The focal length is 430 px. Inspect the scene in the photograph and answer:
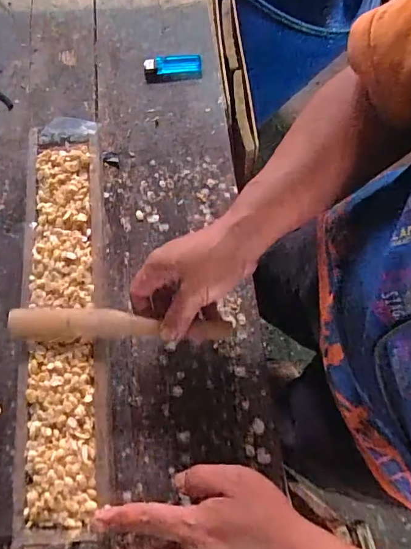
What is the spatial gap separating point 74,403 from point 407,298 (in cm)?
30.2

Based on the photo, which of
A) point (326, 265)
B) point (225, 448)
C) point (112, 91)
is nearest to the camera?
point (225, 448)

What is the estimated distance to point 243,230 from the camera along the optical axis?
0.406 m

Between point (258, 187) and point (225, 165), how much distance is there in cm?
15.9

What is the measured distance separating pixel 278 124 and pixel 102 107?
1.078m

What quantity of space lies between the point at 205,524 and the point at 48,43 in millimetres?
585

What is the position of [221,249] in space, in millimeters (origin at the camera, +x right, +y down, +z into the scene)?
(12, -27, 406)

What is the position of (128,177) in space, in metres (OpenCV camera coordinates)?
(-0.100, -0.126, 0.539)

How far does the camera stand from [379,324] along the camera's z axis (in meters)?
0.380

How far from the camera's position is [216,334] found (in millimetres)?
456

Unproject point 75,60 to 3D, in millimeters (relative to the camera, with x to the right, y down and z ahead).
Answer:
(-185, -307, 555)

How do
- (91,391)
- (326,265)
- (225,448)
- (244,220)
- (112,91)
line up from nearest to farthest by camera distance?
(244,220) < (91,391) < (225,448) < (112,91) < (326,265)

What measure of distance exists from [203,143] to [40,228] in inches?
9.41

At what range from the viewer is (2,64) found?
540 mm

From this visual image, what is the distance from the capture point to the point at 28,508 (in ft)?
1.413

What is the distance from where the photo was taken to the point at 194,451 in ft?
1.612

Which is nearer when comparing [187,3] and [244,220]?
[244,220]

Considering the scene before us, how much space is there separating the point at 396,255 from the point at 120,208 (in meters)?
0.300

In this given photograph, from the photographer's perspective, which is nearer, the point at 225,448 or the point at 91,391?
the point at 91,391

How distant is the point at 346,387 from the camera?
59.9 centimetres

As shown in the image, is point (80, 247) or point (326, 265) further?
point (326, 265)

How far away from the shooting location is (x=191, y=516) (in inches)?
16.63

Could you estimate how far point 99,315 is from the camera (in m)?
0.445
